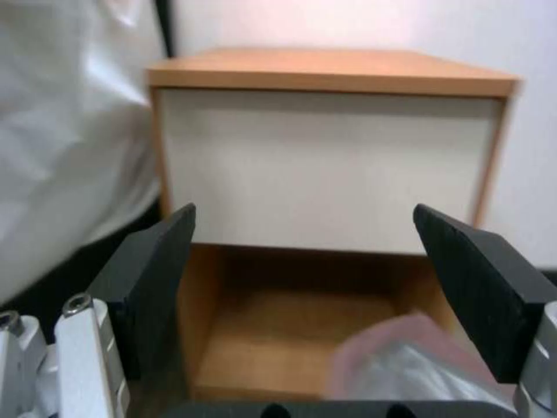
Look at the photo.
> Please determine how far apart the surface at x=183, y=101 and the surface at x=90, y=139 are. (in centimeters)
9.4 centimeters
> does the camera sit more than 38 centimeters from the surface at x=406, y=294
Yes
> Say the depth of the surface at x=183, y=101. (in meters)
0.310 meters
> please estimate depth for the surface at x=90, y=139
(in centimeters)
27.3 centimeters
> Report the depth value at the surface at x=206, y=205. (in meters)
0.350 meters
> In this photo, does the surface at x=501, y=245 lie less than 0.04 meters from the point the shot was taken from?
No
